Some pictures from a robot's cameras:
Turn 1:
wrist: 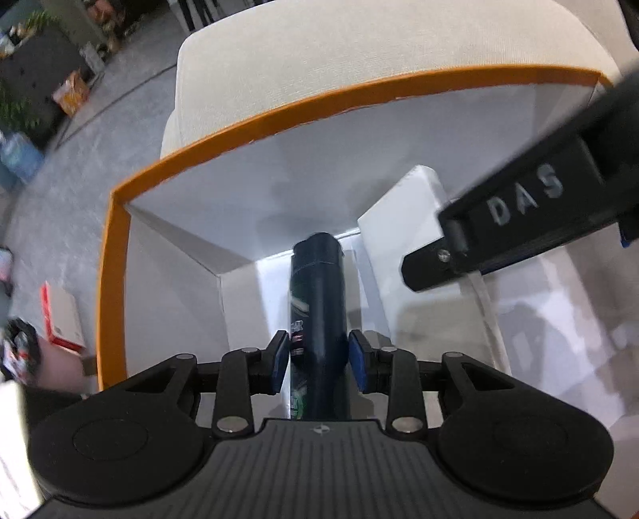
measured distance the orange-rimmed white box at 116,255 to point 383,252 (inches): 5.5
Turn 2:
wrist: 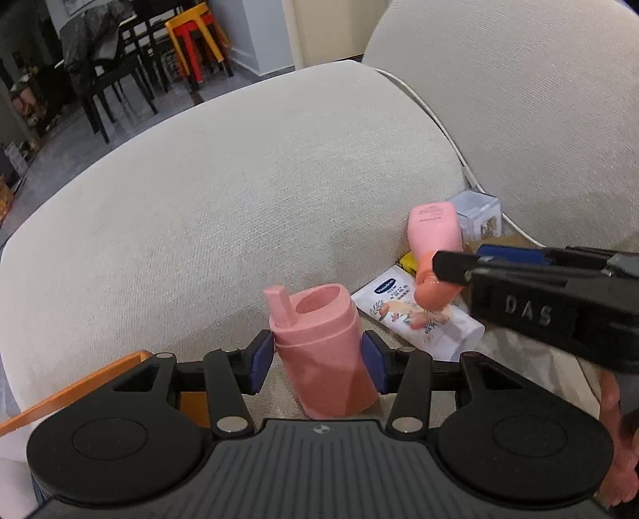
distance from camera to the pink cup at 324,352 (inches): 5.1
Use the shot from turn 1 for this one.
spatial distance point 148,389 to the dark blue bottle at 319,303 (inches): 3.4
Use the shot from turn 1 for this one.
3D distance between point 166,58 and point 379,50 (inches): 77.0
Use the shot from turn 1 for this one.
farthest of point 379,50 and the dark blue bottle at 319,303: point 379,50
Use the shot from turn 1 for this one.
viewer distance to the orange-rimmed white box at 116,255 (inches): 4.5
